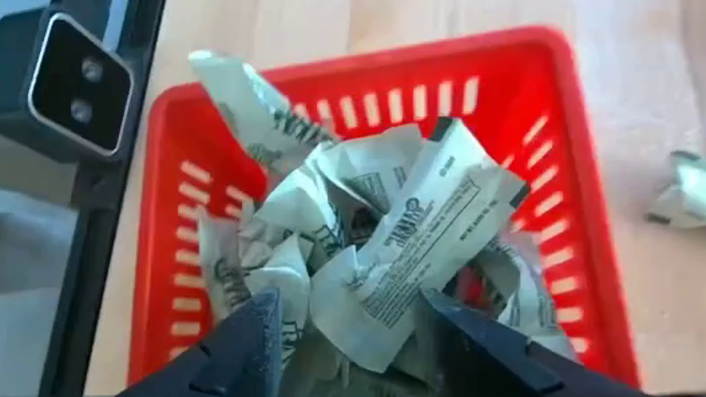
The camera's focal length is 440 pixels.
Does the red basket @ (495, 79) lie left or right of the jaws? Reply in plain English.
Right, judging by the image.
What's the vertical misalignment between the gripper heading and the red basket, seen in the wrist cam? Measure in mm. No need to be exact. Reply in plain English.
Should be 53 mm up.
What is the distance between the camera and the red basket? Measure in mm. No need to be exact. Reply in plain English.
The red basket sits about 116 mm away.
